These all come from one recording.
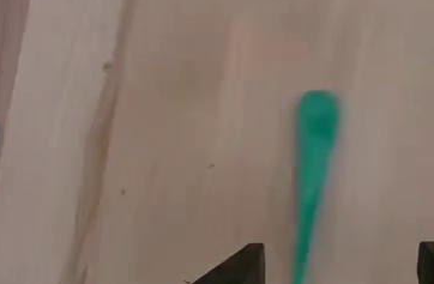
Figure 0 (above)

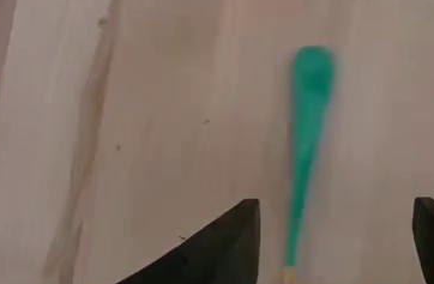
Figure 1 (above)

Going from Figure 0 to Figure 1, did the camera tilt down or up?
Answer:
down
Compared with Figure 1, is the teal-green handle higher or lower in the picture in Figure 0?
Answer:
lower
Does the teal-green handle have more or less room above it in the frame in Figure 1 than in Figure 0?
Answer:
less
